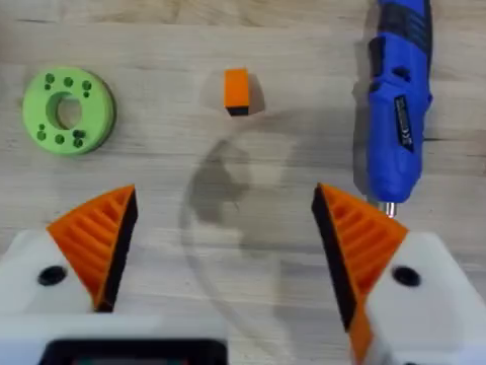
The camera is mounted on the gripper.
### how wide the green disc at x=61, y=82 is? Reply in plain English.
0.092 m, roughly.

